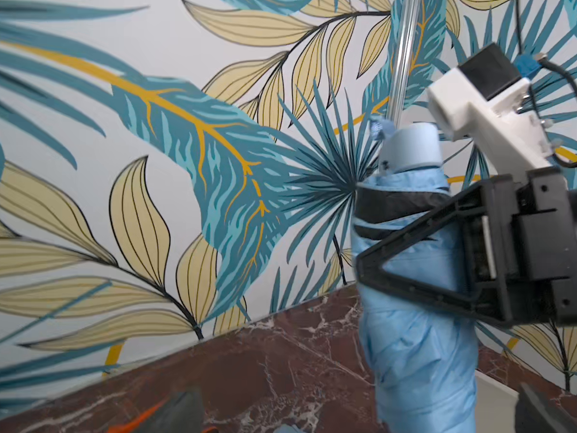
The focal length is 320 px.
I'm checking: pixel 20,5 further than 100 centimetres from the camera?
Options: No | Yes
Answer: No
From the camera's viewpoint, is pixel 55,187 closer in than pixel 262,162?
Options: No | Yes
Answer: Yes
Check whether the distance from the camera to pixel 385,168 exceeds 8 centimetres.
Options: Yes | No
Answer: Yes
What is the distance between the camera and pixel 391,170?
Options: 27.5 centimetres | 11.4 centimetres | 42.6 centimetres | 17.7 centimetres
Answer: 17.7 centimetres
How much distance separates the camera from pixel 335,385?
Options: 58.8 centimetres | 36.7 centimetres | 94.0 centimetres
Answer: 58.8 centimetres
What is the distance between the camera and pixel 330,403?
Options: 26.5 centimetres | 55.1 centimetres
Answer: 55.1 centimetres
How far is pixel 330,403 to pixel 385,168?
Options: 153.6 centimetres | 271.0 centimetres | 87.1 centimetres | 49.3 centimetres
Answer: 49.3 centimetres
